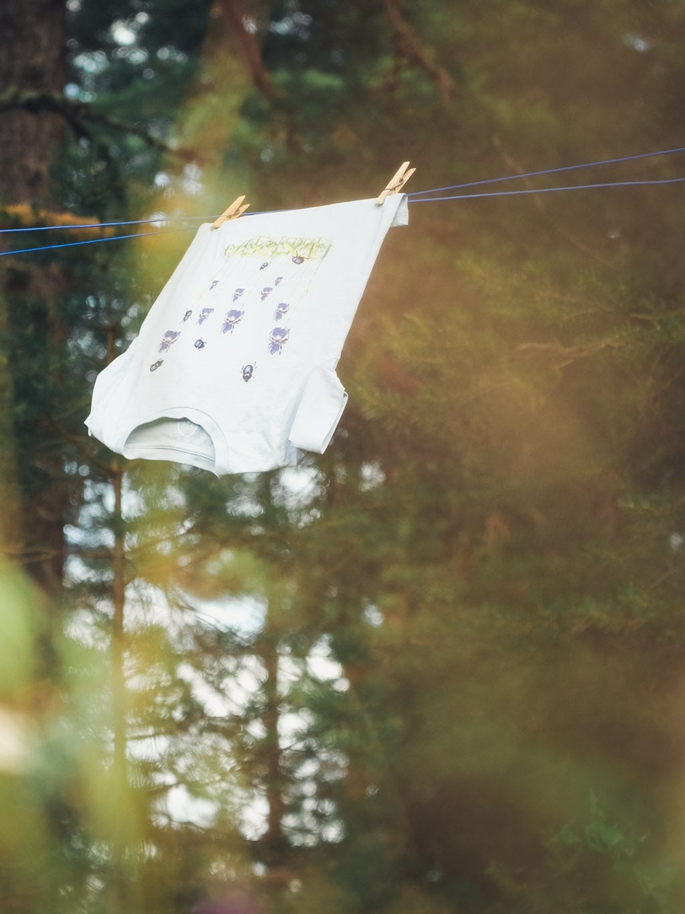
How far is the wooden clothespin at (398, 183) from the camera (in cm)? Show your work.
Edges: (409, 162), (377, 205)
True span ≈ 13.4 cm
Span in the image = √((409 − 377)² + (205 − 162)²) = 54 px
Focal length ≈ 2180 px
Distance = focal length × true span / span in the image = 2180 × 13.4 / 54 = 541.0 cm
